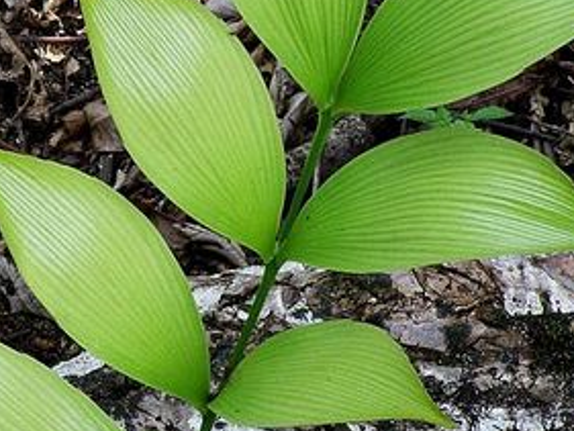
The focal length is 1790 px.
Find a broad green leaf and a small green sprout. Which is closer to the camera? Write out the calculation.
Broad green leaf: pixel (505, 1), depth ≈ 40.4 cm
Small green sprout: pixel (456, 117), depth ≈ 63.9 cm
Compare the depths: 40.4 < 63.9
Closer: broad green leaf
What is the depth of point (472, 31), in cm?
40.7
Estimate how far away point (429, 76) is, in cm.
40.9
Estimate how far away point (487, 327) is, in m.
0.51
